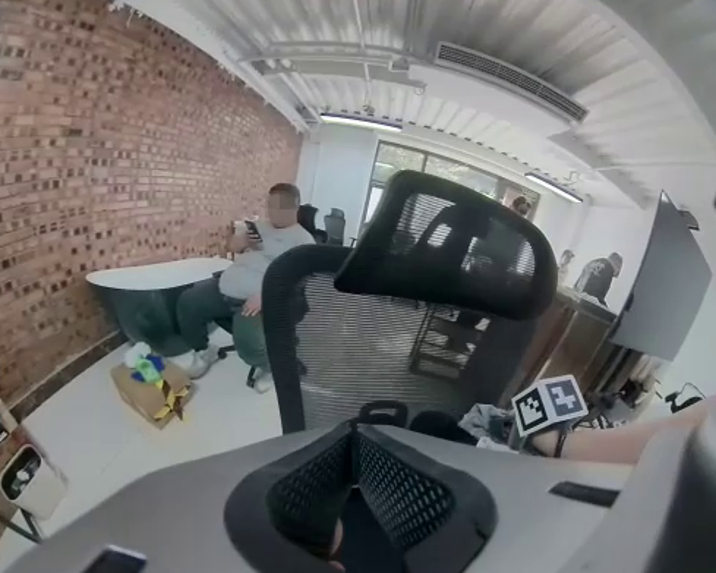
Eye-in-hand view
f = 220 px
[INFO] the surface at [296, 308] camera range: 0.9 feet
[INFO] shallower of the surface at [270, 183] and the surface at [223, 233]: The surface at [223, 233]
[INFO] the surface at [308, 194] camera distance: 12.0 feet
